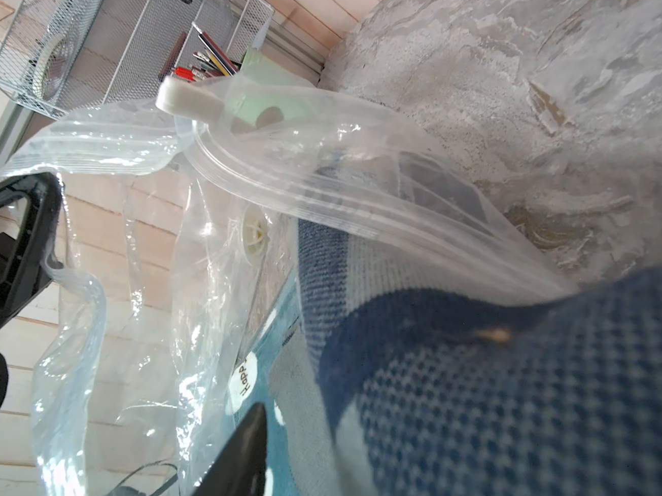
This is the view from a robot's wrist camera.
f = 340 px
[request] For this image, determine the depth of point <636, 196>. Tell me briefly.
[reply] Looks like 0.155 m.
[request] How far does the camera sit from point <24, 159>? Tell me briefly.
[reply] Maybe 0.199 m.
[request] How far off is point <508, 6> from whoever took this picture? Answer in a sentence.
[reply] It's roughly 0.271 m from the lens.
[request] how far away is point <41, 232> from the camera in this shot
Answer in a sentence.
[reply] The camera is 0.213 m from point <41, 232>.
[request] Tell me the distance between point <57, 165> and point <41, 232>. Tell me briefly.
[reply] Looks like 0.041 m.
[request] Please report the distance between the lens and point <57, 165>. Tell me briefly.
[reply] Somewhere near 0.202 m.
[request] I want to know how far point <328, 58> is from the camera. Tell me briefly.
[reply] 0.718 m from the camera.
